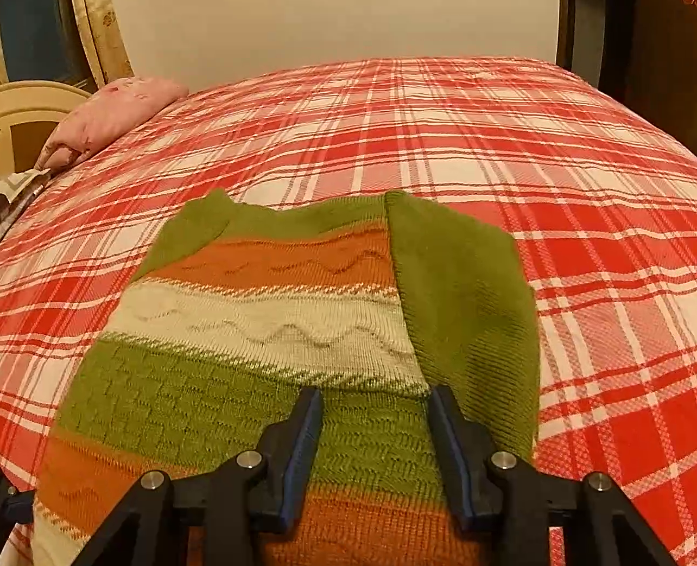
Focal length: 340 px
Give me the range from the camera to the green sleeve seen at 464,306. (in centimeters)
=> 12.6 centimetres
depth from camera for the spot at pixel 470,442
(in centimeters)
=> 7.7 centimetres
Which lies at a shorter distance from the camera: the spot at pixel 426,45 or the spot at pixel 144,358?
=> the spot at pixel 144,358
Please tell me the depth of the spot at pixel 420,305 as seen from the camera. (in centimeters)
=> 13.0 centimetres
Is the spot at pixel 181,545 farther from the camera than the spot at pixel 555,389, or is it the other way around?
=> the spot at pixel 555,389
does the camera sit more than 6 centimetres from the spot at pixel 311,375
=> yes
